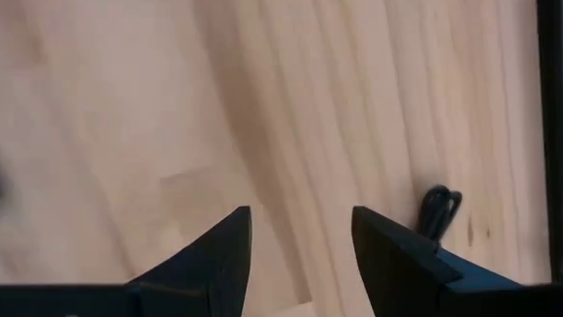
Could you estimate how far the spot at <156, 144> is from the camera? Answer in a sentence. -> The camera is separated from the spot at <156, 144> by 24.6 cm.
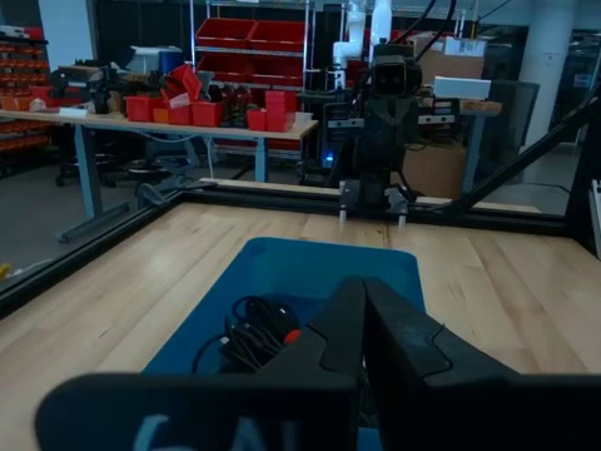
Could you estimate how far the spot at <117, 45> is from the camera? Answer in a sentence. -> The camera is separated from the spot at <117, 45> by 467.9 cm.
